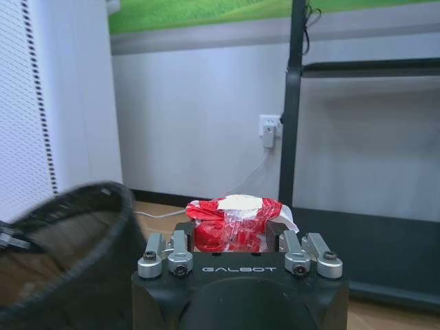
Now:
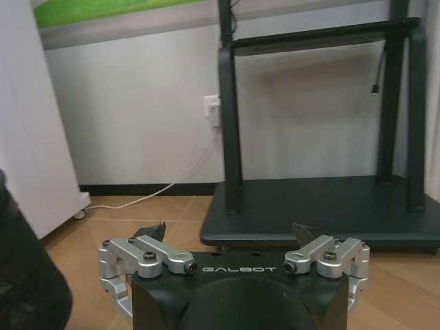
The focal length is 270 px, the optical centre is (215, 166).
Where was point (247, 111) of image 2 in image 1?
[304, 134]
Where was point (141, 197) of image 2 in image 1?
[182, 209]
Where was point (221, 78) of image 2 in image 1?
[288, 100]
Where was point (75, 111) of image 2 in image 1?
[129, 115]
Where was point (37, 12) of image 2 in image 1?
[111, 18]
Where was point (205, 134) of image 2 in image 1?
[256, 153]
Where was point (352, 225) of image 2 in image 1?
[422, 281]
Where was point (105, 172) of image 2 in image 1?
[148, 178]
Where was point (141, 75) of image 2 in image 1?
[199, 88]
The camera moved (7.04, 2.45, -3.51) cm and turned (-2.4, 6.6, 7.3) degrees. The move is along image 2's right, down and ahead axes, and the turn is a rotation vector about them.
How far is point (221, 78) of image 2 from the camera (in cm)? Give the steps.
Match in image 1: (288, 100)
Lens distortion: small
Corrected for the turn = (288, 100) rotated by (2.4, -6.6, -7.3) degrees = (247, 83)
Parallax in x = 247 − 221 = 26 px
Pixels from centre = 247 − 215 = 32 px
Depth = (focal length × move right − pixels from centre × move ahead) ÷ parallax = (270 × 7.04 − 32 × (-3.51)) ÷ 26 = (1900.8 − (-112.32)) ÷ 26 = 2013.12 ÷ 26 = 77.4 cm
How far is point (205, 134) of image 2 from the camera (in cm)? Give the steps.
Match in image 1: (256, 153)
Lens distortion: small
Corrected for the turn = (256, 153) rotated by (2.4, -6.6, -7.3) degrees = (222, 139)
Parallax in x = 222 − 205 = 17 px
Pixels from centre = 222 − 215 = 7 px
Depth = (focal length × move right − pixels from centre × move ahead) ÷ parallax = (270 × 7.04 − 7 × (-3.51)) ÷ 17 = (1900.8 − (-24.57)) ÷ 17 = 1925.37 ÷ 17 = 113.3 cm
